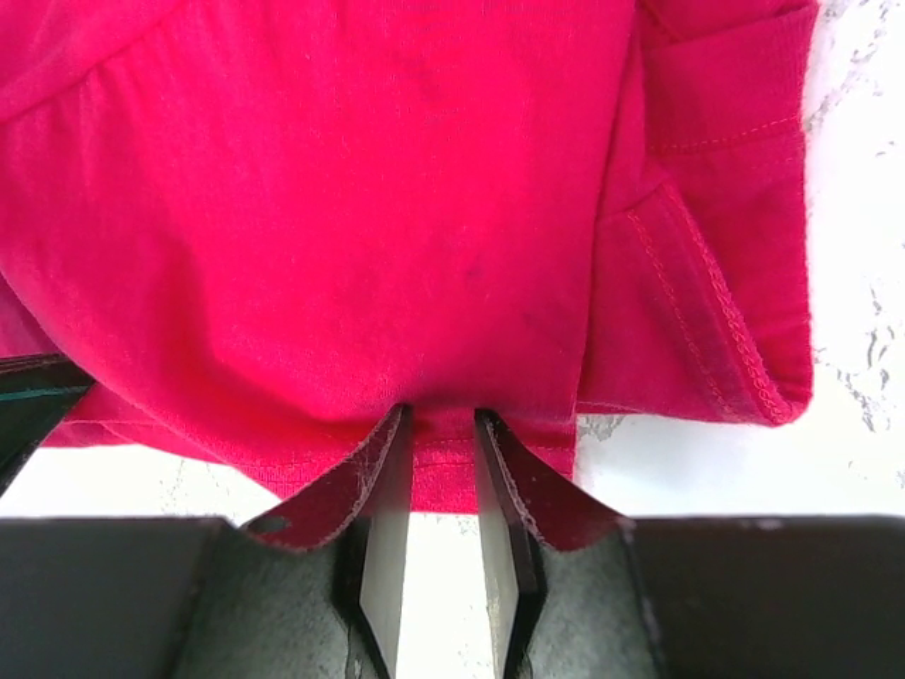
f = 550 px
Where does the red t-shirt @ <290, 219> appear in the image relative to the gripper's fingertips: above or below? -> In the image, the red t-shirt @ <290, 219> is above the gripper's fingertips.
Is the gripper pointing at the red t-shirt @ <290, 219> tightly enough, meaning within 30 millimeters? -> No.
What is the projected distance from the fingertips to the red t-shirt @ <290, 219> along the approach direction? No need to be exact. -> 4 centimeters from the fingertips.
